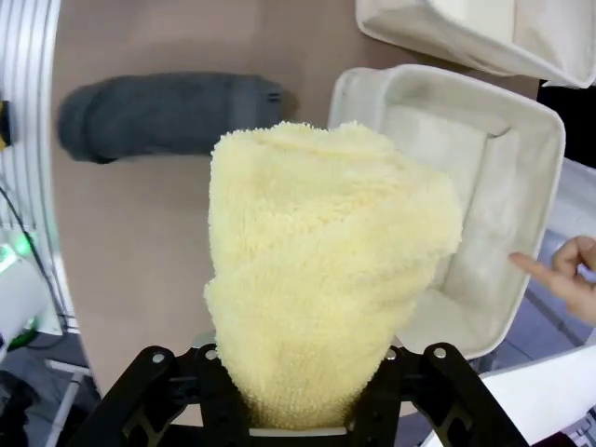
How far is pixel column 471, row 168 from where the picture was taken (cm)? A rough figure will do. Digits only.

38

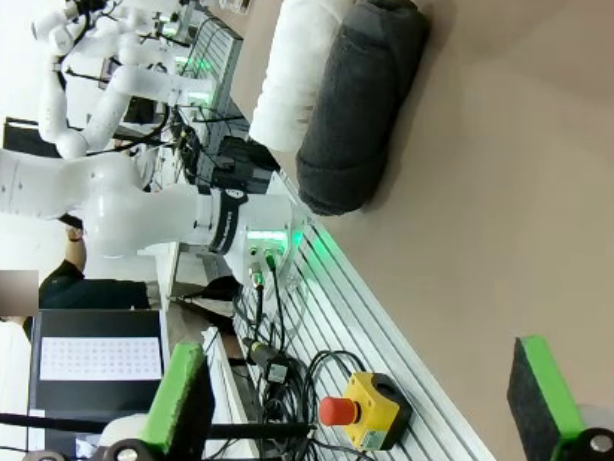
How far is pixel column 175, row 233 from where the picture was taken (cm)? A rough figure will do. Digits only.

99

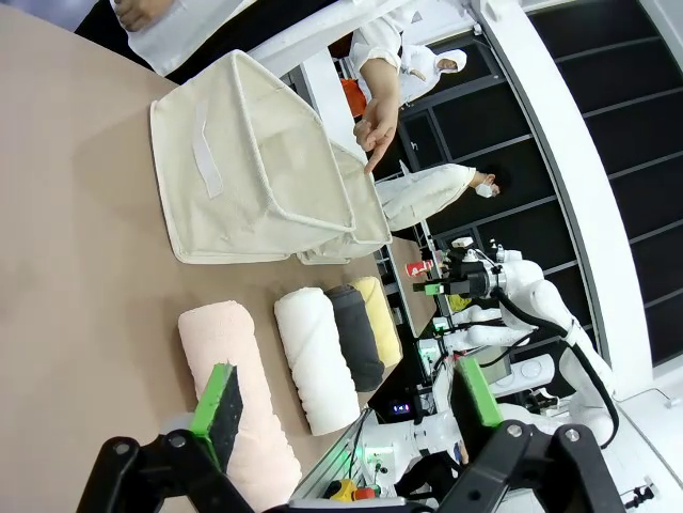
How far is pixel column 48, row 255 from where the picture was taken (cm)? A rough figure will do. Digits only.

25

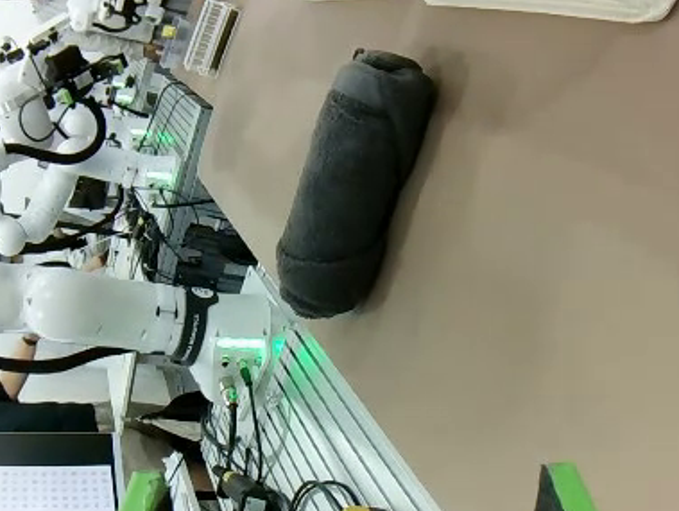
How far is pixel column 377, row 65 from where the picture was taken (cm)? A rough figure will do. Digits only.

47

